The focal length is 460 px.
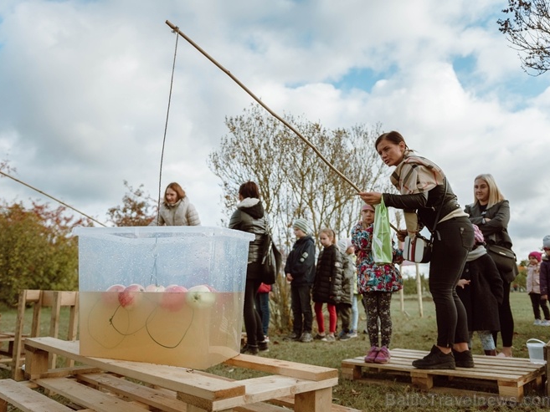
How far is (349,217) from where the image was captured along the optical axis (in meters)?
9.93

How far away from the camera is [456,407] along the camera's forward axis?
3.06m

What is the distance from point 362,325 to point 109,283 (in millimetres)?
9013

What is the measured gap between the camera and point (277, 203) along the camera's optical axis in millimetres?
9090

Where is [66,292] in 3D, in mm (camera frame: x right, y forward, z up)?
(-1710, 3744, -714)

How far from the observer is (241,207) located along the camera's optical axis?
5.31 metres

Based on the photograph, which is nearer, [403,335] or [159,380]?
[159,380]

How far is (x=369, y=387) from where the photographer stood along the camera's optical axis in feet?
12.0

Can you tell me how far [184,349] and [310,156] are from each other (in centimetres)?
782

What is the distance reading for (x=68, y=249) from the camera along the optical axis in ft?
46.2

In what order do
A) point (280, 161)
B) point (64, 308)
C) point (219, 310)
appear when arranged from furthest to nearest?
point (64, 308), point (280, 161), point (219, 310)

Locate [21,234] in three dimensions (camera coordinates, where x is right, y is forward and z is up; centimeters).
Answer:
(-716, 1285, -80)

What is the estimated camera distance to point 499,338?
6999 mm

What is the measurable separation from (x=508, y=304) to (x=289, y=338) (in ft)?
12.5

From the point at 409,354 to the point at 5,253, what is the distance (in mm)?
12086

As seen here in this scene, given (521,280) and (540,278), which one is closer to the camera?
(540,278)

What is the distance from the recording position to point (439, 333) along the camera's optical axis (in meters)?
3.40

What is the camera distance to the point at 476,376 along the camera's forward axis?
10.5ft

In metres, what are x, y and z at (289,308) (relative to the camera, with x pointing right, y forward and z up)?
(0.27, 8.74, -1.95)

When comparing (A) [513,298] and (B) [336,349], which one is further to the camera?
(A) [513,298]

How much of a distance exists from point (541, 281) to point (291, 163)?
4827mm

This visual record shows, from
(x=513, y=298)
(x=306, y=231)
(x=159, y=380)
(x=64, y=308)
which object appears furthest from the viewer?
(x=513, y=298)

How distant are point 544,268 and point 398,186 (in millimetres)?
5606
